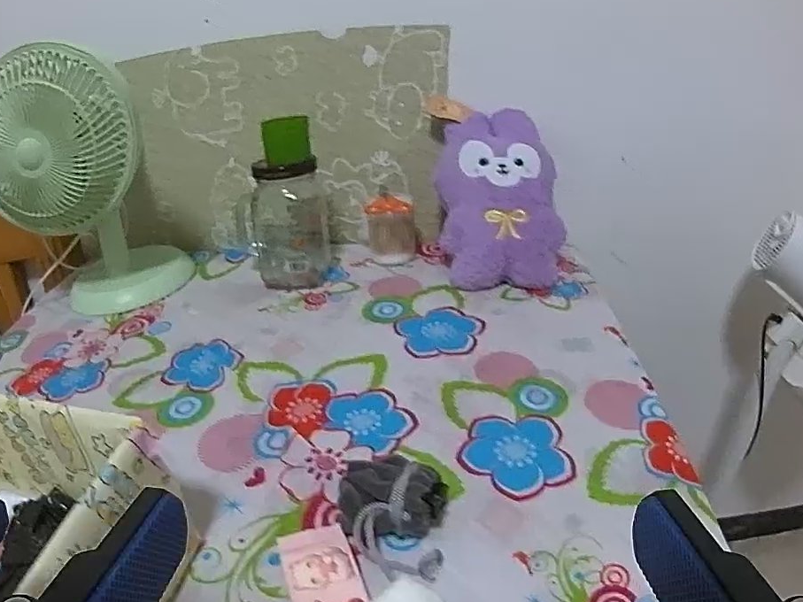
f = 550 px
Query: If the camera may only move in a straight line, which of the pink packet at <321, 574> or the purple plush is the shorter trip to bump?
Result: The pink packet
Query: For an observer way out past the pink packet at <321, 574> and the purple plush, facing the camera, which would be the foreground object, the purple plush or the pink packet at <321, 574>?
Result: The purple plush
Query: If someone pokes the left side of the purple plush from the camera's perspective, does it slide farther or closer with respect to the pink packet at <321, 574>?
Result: Farther
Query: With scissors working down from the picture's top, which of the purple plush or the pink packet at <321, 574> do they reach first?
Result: The purple plush
